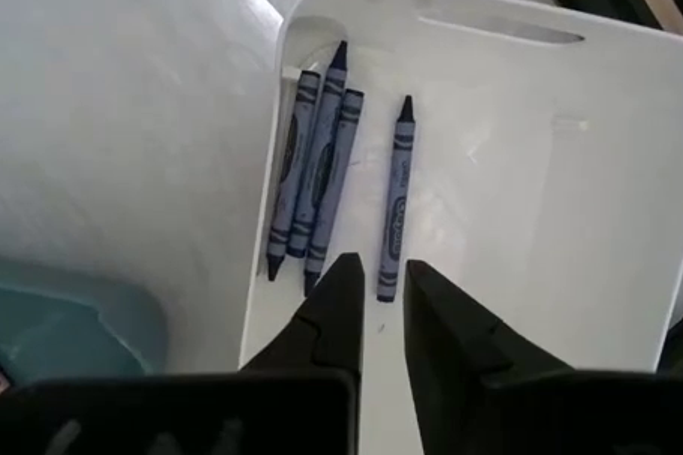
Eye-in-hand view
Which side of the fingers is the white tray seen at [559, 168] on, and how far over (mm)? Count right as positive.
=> +90
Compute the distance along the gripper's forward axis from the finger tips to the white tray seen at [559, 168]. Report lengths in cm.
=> 11.2
